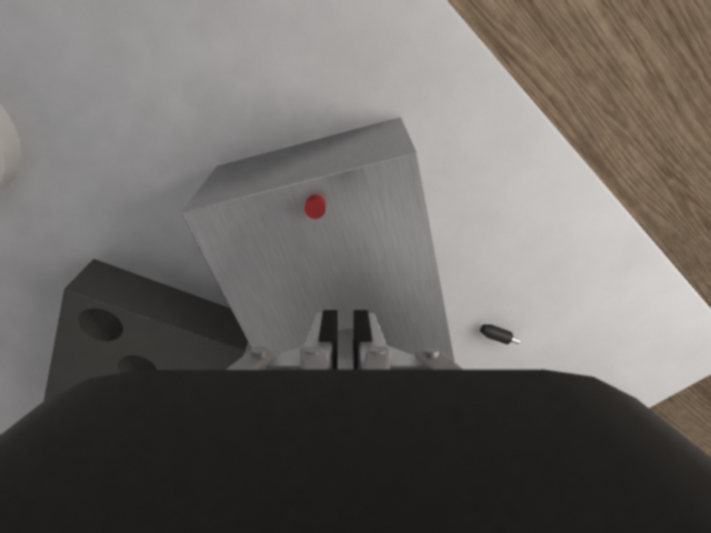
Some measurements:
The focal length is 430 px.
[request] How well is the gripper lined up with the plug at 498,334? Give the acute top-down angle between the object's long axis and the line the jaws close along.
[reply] ~23°
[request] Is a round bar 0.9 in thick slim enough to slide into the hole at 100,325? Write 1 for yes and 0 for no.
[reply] 1
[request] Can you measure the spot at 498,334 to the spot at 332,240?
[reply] ~7.7 in
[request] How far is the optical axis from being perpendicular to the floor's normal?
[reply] ~58°
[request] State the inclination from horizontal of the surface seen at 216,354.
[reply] ~0°
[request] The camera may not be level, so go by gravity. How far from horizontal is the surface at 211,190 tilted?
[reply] ~90°
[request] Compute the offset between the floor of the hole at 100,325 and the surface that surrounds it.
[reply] ~0.5 in
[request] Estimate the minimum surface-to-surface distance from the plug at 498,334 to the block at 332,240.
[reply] ~1.5 in
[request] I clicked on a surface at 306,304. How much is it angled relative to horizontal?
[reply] ~0°
